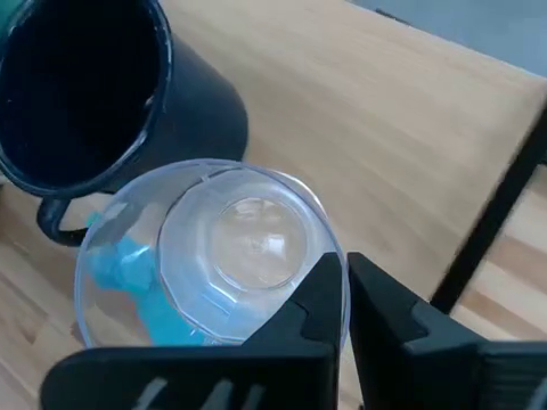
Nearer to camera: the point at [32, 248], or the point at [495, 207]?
the point at [495, 207]
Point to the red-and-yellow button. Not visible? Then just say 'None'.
None
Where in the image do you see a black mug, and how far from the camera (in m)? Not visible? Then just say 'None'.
[78, 92], 0.214 meters
